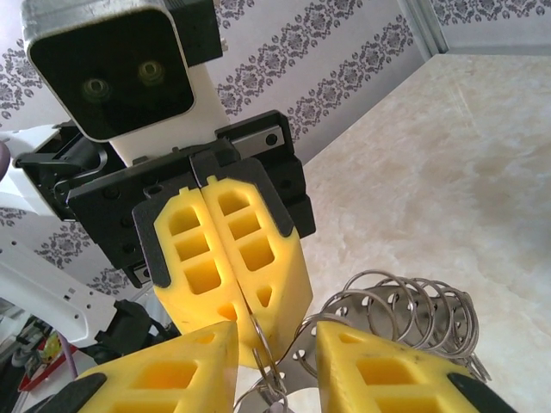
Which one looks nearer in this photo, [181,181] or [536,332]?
[181,181]

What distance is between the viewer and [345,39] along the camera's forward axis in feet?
2.318

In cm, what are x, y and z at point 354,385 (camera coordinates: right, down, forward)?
(1.4, 3.1, 6.0)

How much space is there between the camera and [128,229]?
5.85 inches

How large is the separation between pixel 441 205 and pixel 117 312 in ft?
1.510

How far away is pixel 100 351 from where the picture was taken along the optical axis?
45.0cm

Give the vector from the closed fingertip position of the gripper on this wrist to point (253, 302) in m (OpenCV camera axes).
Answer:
(-0.007, -0.007, 0.009)

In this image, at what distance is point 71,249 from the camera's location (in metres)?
0.750

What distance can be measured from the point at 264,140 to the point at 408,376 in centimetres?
12.1

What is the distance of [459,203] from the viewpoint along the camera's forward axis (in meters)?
0.413

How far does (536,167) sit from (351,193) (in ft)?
0.831

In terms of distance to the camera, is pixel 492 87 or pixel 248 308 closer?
pixel 248 308

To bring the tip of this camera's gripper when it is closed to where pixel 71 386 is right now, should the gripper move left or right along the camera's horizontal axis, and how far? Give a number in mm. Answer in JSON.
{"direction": "left", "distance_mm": 37}

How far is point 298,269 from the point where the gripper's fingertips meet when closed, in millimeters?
26

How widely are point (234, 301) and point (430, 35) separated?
816 mm

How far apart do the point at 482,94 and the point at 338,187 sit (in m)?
0.266

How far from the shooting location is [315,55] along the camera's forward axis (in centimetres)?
70.6

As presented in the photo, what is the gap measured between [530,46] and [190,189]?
659 millimetres

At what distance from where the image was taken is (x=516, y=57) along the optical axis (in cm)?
53.5

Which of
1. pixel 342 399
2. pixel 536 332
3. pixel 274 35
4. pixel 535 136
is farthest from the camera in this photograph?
pixel 274 35

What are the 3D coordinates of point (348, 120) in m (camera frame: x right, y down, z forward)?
(0.168, -0.209, 0.783)

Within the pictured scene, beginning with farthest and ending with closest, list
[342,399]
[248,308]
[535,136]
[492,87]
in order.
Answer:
1. [492,87]
2. [535,136]
3. [248,308]
4. [342,399]

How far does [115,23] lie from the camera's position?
0.327 ft

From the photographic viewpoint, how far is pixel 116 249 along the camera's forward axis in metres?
0.151

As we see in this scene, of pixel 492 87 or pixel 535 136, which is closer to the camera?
pixel 535 136

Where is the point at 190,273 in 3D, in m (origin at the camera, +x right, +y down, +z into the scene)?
(-0.028, 0.021, 0.110)

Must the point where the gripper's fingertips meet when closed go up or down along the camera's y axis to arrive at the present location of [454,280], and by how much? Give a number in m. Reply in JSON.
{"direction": "down", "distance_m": 0.038}
